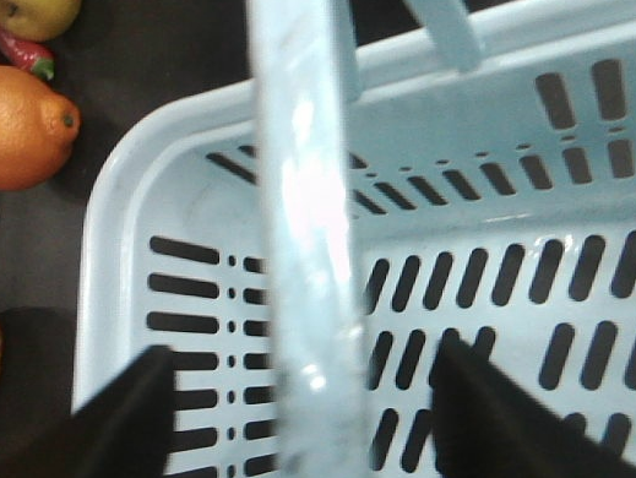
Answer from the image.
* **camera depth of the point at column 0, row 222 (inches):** 20.7
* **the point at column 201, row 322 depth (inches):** 10.4
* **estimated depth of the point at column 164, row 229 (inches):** 9.8
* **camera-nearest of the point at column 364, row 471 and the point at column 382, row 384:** point at column 364, row 471
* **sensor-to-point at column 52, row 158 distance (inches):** 17.4
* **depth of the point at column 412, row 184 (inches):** 10.9
